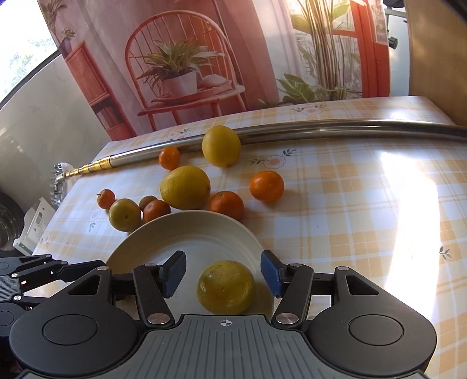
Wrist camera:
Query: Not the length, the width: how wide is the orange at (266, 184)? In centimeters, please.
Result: 3.8 centimeters.
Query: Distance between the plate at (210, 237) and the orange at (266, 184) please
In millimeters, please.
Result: 81 millimeters.
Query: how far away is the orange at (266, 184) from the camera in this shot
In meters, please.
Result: 0.228 meters.
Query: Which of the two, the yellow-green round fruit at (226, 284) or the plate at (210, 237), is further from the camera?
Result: The plate.
